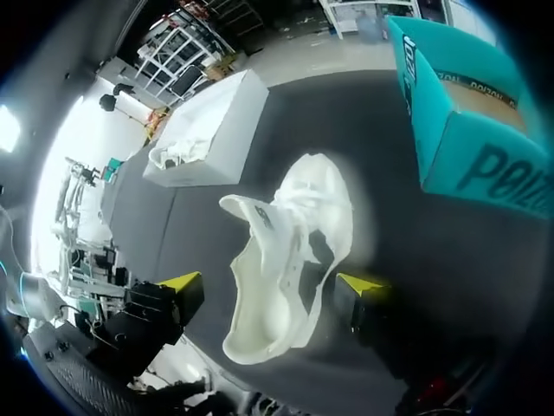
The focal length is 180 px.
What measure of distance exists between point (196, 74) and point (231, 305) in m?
1.910

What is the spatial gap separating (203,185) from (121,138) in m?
4.533

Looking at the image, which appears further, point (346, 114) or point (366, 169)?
point (346, 114)

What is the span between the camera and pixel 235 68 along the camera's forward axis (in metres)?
2.414

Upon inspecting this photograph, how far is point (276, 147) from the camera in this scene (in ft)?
1.152

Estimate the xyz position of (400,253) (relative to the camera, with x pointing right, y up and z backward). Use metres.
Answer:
(0.167, -0.056, -0.190)

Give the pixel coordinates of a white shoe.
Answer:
(290, 251)

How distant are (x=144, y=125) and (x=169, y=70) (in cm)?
156.3

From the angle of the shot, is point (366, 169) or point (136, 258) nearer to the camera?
point (366, 169)

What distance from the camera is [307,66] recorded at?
1606mm

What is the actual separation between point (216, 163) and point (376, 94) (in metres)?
0.348

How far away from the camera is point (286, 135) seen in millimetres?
348

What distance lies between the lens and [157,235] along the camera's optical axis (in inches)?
20.26

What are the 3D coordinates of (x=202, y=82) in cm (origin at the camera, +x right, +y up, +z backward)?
(-67.6, 125.5, -139.1)

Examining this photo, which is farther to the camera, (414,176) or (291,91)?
(291,91)

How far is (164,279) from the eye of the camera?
43.3 cm

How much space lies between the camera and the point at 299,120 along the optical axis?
1.129 feet

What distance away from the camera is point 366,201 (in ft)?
0.770
